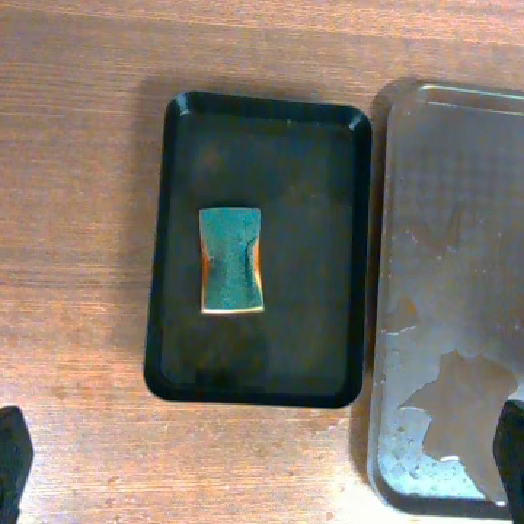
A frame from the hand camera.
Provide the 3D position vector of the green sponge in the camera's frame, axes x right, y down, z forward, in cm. (-3.3, -3.4, 42.4)
